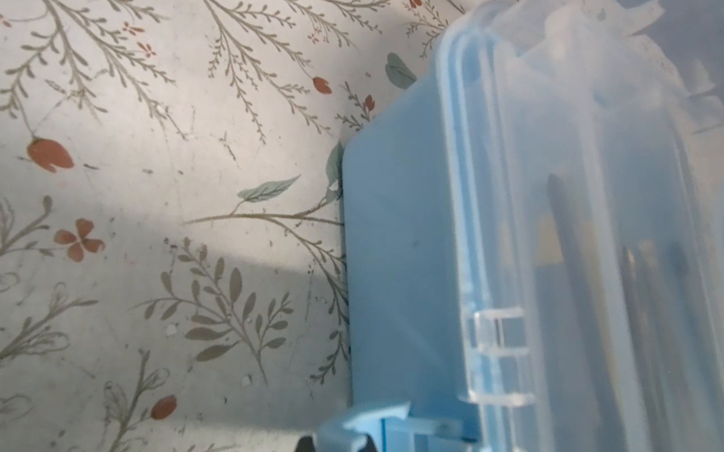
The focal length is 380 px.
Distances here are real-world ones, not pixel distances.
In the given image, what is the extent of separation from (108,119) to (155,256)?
0.151 ft

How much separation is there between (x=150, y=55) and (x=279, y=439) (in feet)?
0.46

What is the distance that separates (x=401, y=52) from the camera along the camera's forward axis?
217mm

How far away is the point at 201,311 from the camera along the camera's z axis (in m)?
0.13

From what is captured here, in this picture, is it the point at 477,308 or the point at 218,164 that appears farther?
the point at 218,164

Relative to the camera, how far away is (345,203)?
0.17 meters

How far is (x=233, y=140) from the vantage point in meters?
0.15

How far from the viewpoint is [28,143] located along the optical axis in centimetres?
10.8

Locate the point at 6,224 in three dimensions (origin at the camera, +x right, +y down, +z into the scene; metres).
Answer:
(-0.103, 0.000, 0.101)

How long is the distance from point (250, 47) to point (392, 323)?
12.1cm

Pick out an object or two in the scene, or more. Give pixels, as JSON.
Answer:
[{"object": "blue latch", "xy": [342, 423]}]

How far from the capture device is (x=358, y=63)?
0.20 metres

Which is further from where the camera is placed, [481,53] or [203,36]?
[203,36]

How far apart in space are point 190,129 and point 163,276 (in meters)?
0.05

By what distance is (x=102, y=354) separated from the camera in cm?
10.8

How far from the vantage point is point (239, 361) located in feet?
0.43

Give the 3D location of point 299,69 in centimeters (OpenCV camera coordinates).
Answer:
(-2.9, -6.6, 17.3)

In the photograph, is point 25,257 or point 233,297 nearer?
point 25,257
